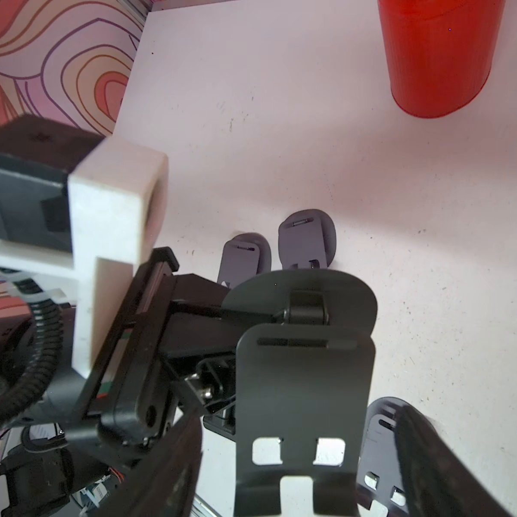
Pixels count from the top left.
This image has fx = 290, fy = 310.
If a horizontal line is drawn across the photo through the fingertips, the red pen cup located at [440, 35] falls above it.
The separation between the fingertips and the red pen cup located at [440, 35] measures 294mm.
